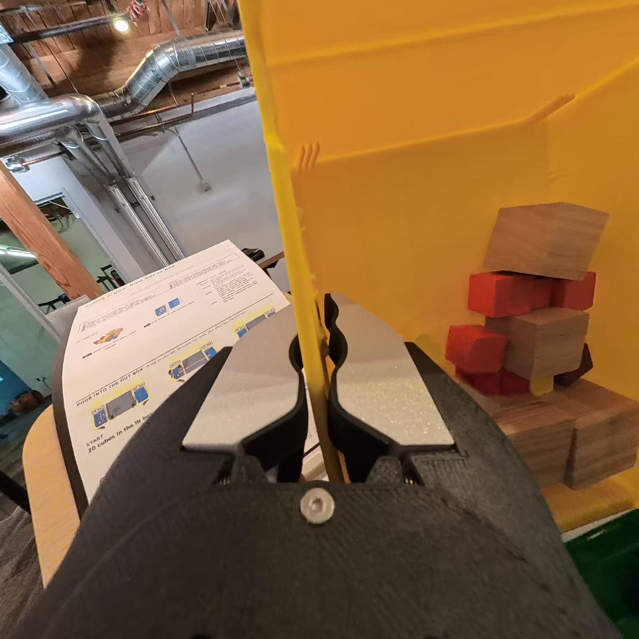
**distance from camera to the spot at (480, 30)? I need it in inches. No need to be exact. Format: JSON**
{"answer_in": 4}

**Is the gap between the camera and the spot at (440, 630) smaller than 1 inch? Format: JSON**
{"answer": false}

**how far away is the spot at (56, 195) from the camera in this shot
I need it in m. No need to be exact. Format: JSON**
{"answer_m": 2.90}

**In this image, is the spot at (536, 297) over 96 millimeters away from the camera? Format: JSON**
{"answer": true}

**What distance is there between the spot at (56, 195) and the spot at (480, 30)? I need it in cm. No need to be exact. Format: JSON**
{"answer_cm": 420}

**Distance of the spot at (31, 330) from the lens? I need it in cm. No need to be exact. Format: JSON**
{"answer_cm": 412}

